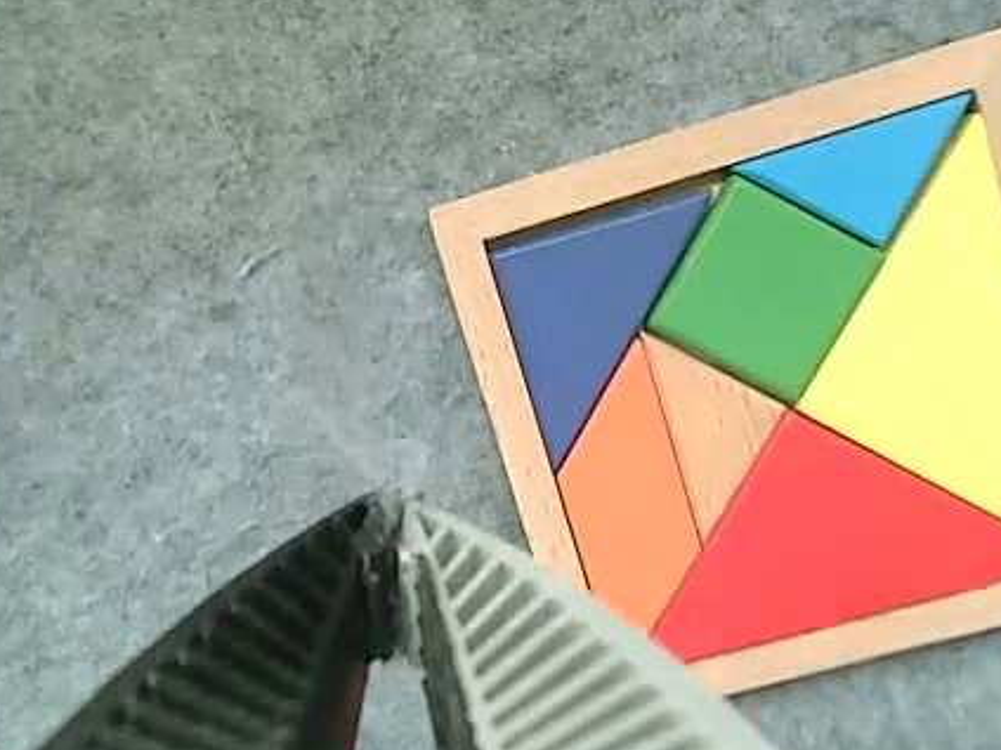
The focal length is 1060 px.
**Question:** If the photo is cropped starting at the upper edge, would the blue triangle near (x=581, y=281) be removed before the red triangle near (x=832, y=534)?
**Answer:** Yes

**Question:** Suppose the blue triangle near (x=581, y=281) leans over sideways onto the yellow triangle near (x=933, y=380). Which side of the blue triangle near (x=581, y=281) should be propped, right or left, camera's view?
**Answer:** Right

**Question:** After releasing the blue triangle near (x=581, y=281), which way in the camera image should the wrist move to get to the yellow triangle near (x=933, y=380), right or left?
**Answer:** Right

